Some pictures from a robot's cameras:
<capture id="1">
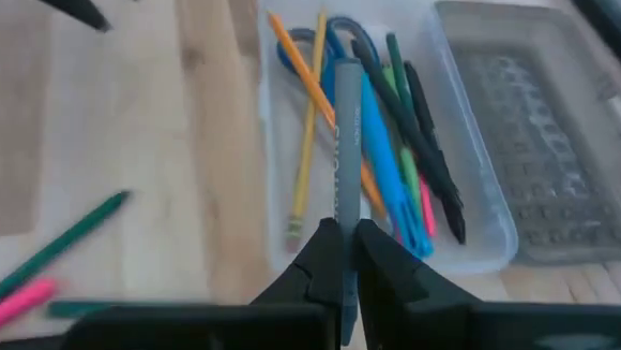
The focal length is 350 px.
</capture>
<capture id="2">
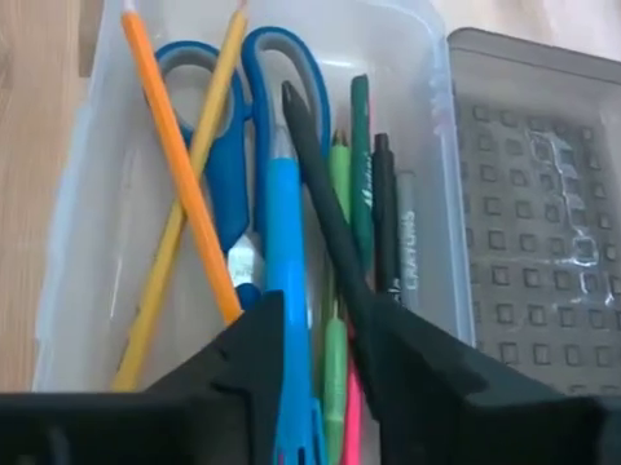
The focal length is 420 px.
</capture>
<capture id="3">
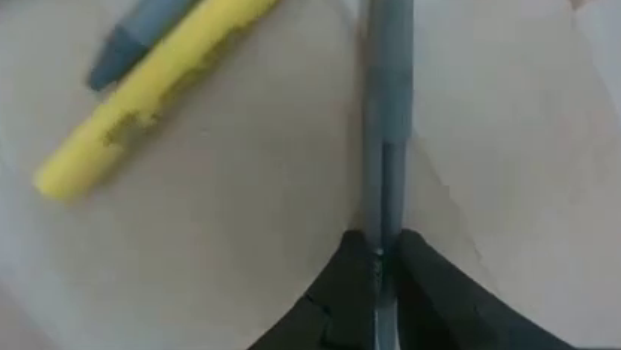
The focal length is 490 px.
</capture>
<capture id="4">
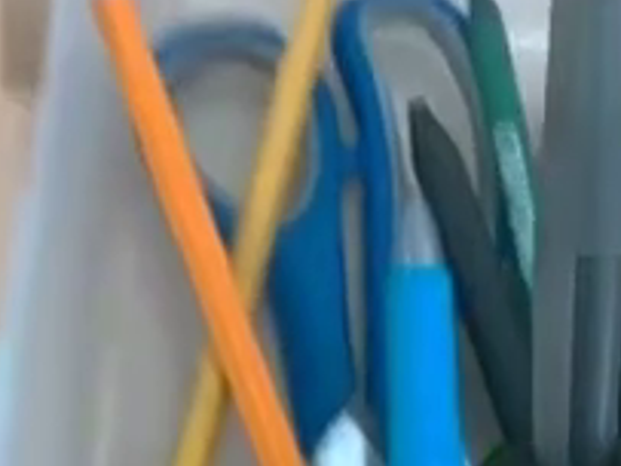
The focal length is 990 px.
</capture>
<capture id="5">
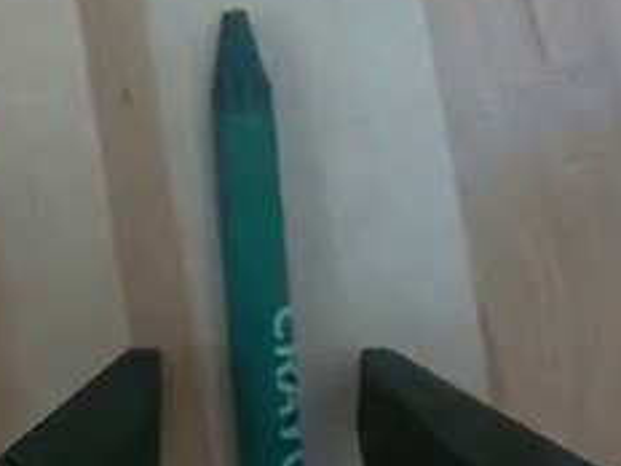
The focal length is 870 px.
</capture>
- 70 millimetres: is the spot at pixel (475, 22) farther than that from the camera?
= yes
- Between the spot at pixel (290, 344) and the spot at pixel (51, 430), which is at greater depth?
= spot at pixel (290, 344)
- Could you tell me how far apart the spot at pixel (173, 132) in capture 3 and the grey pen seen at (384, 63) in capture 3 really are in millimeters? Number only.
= 42
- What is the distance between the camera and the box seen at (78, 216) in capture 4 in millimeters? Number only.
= 208
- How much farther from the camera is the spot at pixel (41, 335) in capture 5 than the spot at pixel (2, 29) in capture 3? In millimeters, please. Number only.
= 23
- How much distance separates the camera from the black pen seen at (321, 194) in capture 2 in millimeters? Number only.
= 156
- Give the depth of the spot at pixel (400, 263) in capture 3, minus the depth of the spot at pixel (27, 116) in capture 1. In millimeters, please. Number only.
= -130
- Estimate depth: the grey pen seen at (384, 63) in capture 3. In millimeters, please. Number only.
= 92
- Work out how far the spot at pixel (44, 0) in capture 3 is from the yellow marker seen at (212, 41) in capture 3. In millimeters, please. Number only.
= 30
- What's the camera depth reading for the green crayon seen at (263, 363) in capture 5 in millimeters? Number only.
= 108
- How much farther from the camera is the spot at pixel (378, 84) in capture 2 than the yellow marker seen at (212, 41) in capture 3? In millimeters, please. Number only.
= 108
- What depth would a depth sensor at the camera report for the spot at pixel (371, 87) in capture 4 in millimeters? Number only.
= 202
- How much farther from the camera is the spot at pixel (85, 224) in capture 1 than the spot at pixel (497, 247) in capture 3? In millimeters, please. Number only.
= 88
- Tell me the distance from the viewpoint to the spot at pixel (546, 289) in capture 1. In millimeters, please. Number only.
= 220
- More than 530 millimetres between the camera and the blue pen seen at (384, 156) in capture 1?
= no
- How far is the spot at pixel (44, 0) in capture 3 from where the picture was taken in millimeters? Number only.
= 86
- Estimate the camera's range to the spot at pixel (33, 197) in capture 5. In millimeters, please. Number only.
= 109
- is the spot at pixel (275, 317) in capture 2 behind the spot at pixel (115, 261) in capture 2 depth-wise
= no
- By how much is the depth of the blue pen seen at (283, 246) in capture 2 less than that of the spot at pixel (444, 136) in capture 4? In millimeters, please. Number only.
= 55
